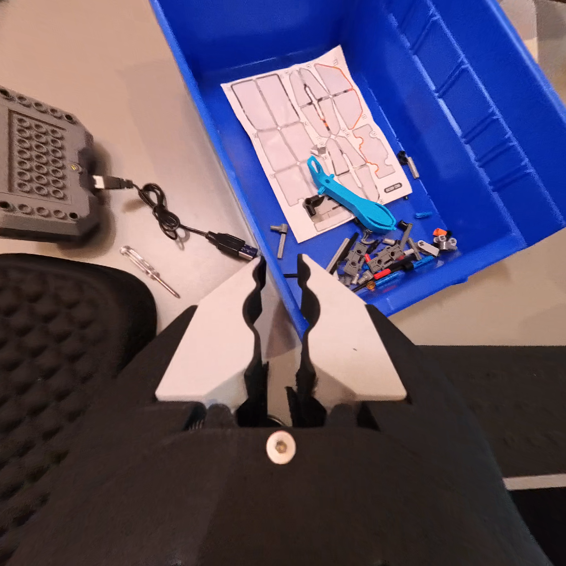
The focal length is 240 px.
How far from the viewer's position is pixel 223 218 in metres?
0.218

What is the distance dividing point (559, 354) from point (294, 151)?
311 mm

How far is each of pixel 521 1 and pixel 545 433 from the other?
1.681ft

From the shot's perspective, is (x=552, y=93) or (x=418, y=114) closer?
(x=552, y=93)

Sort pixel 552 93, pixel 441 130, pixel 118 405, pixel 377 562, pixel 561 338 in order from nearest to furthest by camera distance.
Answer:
1. pixel 377 562
2. pixel 118 405
3. pixel 552 93
4. pixel 441 130
5. pixel 561 338

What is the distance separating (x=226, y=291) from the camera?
0.334 feet

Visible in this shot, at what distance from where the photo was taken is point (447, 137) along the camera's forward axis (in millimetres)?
209

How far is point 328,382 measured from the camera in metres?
0.067

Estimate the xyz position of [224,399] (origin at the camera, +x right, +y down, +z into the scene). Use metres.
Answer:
(-0.016, 0.032, 0.066)

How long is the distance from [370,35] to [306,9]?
2.61 inches

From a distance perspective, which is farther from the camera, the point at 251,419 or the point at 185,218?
the point at 185,218

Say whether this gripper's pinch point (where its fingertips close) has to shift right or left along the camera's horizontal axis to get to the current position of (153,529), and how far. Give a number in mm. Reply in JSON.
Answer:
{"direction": "left", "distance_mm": 21}

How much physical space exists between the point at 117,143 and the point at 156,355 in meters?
0.236

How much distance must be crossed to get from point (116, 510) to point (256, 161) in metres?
0.243

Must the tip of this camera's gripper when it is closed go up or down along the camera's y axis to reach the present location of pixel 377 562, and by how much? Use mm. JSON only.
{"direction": "down", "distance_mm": 58}

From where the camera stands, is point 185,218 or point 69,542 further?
point 185,218

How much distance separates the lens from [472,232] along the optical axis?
21.9 cm

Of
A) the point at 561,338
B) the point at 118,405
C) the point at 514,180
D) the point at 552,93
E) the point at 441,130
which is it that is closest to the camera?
the point at 118,405

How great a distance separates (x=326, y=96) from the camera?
24.6cm

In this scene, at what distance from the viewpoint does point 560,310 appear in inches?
9.58

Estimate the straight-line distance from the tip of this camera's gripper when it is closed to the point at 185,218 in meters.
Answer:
0.115

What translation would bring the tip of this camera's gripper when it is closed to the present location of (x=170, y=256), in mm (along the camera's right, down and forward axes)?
(-98, -8, 55)

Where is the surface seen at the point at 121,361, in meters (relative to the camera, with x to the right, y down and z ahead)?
(-0.107, 0.052, 0.157)

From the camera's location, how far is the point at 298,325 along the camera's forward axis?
12.5 cm

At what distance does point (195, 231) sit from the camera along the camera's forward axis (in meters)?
0.208

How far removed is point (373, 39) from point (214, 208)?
230 mm

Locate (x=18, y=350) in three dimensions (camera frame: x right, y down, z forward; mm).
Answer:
(-164, 42, 148)
